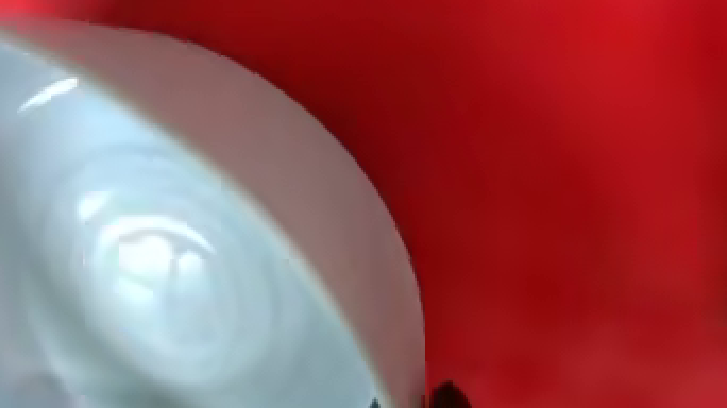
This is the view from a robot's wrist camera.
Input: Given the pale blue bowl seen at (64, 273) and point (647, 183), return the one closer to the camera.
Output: Point (647, 183)
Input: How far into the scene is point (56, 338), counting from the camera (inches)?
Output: About 5.9 in
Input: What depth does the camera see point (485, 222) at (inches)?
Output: About 4.3 in
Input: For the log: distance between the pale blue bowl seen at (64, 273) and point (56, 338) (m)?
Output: About 0.016 m
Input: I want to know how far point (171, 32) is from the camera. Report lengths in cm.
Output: About 12.0 cm
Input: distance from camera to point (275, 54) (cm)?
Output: About 11.4 cm
